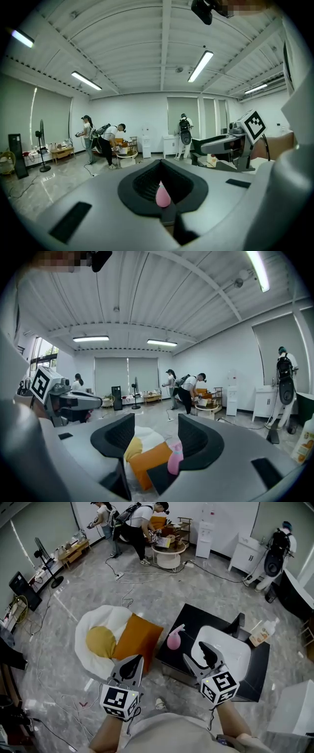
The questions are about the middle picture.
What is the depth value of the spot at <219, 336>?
2034mm
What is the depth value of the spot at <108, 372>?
3352mm
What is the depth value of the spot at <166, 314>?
1609mm
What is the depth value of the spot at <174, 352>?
4239mm
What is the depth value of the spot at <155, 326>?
2093mm
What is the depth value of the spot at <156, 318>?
1770mm
